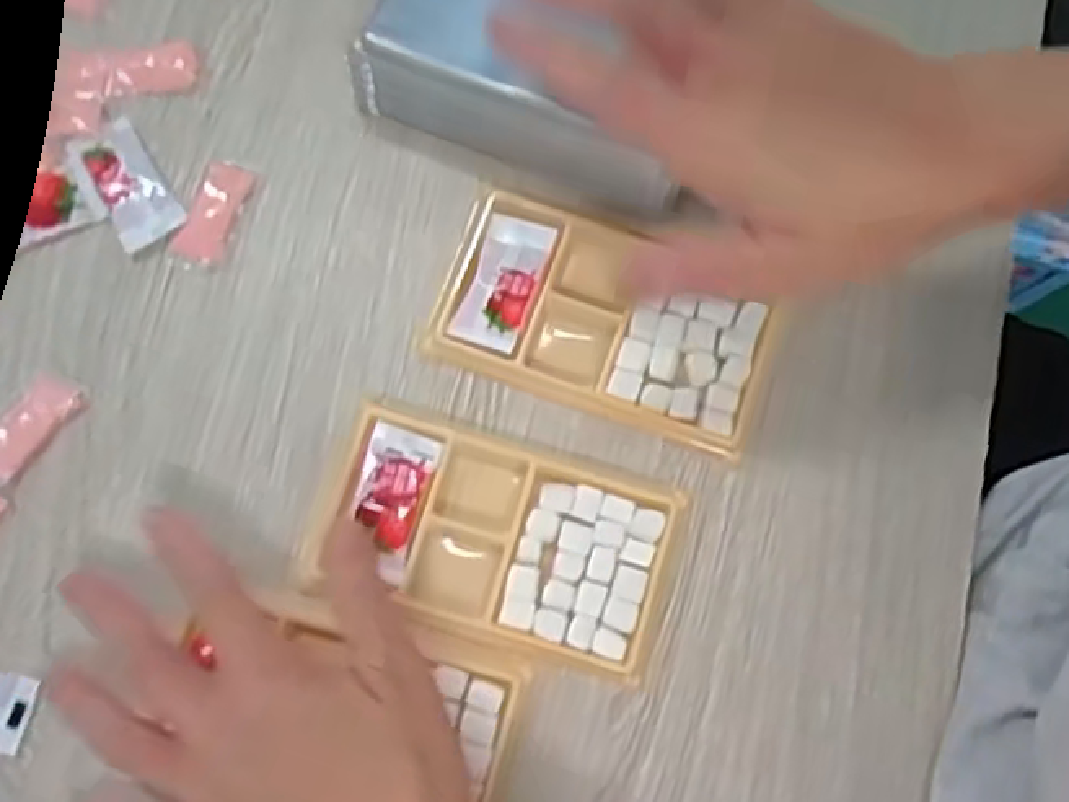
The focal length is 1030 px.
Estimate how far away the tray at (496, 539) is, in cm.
39.7
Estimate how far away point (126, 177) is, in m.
0.416
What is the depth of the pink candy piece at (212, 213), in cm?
42.1
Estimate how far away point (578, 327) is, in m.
0.408
